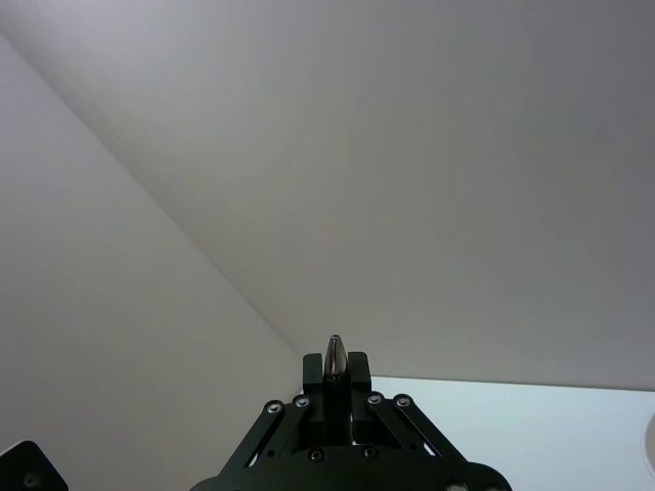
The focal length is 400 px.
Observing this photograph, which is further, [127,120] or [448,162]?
[127,120]

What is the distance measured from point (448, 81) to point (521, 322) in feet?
0.90

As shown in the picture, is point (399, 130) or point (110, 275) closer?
point (399, 130)

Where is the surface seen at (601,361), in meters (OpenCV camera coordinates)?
(0.277, 0.116, 0.400)

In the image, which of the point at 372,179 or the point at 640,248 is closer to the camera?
the point at 640,248

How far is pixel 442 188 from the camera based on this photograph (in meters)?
0.37

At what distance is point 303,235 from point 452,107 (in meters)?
0.31

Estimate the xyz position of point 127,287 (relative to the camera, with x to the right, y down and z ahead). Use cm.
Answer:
(-34.2, 7.3, 69.5)

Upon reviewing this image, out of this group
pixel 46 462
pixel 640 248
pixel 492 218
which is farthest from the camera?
pixel 492 218

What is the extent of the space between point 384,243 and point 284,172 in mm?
151

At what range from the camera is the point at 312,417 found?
143mm

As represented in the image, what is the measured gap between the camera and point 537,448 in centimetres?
42.3

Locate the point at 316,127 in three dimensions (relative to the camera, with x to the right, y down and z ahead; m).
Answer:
(-0.008, -0.122, 0.415)

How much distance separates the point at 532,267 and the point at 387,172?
164 mm

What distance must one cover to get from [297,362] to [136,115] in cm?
56.3

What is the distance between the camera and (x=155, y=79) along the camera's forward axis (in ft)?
1.72

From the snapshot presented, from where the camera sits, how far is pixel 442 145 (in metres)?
0.34

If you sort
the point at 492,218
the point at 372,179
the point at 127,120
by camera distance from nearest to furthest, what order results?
the point at 492,218, the point at 372,179, the point at 127,120

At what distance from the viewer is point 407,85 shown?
0.32 metres

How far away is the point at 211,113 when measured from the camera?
0.50 m

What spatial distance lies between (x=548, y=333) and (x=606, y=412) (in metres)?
0.09

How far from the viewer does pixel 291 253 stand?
632mm

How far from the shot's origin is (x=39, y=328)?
609 mm
